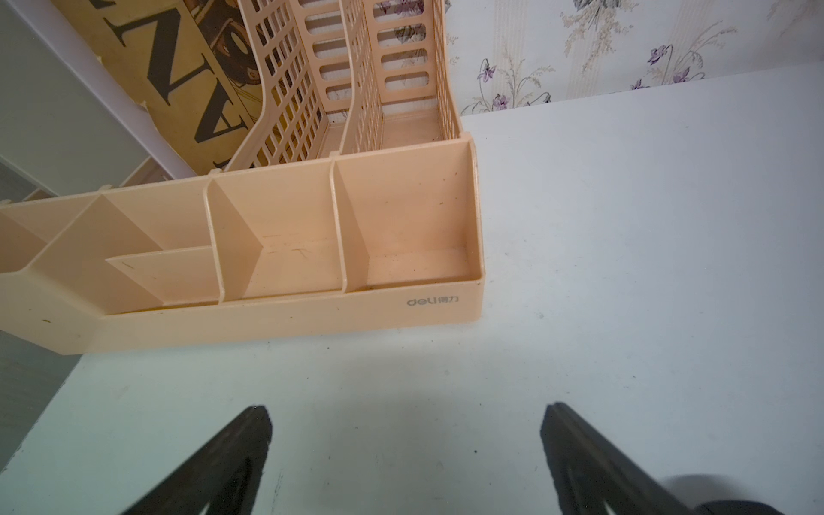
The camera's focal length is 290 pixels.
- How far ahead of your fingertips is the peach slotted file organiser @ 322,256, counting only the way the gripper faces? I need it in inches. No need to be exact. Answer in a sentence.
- Projected onto the approach axis, the distance from the fingertips to the peach slotted file organiser @ 322,256 comes to 5 inches.
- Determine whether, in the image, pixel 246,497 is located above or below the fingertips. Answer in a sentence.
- In the image, pixel 246,497 is below the fingertips.
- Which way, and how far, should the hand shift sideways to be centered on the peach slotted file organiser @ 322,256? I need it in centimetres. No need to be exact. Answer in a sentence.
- To be in line with the peach slotted file organiser @ 322,256, the fingertips should slide 6 centimetres to the left.
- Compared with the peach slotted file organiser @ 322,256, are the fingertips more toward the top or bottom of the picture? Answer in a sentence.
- The fingertips are nearer the bottom of the picture than the peach slotted file organiser @ 322,256.
